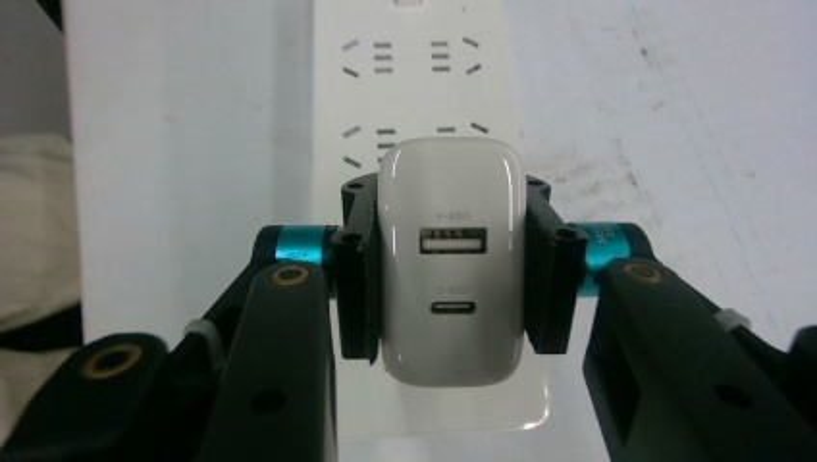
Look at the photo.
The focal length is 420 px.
The charger at (449, 178) — how wide is it in reality (centimeters)?
3.2
What size is the charger at (449, 178) along its longest edge (centimeters)?
5.8
What's the range from the camera to the charger at (449, 178) (centimeters)?
9.5
The power strip at (413, 60) — depth (centimeters)?
18.4
